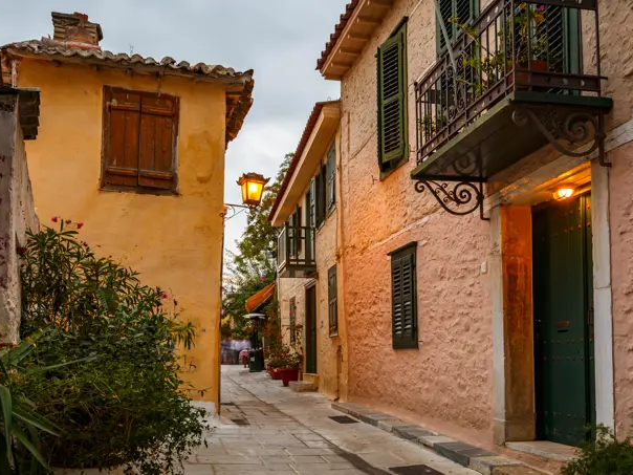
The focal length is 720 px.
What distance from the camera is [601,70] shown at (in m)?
5.35

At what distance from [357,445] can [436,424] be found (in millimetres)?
979

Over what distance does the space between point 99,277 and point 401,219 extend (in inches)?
180

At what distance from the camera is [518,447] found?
21.3 feet

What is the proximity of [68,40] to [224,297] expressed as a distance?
2031 centimetres

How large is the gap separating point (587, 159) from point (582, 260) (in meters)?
1.07

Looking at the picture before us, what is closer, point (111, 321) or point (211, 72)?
point (111, 321)

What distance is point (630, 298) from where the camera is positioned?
16.3ft

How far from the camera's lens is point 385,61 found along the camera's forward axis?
10736 mm

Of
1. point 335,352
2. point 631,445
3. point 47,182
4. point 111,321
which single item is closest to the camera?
point 631,445

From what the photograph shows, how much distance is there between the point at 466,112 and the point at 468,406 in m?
3.20

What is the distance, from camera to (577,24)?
218 inches

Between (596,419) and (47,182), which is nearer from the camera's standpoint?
(596,419)

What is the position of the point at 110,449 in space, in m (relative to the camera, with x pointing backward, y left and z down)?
(-4.59, 1.30, 1.34)

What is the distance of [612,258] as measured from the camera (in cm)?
518

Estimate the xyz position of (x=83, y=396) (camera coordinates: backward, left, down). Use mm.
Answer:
(-4510, 1446, 988)

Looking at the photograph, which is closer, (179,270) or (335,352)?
(179,270)

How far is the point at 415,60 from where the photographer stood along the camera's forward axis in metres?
9.59

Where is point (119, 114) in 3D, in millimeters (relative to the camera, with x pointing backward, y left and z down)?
(-9899, 2676, -1670)

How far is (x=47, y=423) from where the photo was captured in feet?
13.1

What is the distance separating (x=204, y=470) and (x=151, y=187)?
448 cm

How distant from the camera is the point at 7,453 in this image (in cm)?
340

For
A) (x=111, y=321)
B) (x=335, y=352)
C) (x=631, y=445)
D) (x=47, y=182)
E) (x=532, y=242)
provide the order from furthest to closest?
(x=335, y=352), (x=47, y=182), (x=532, y=242), (x=111, y=321), (x=631, y=445)
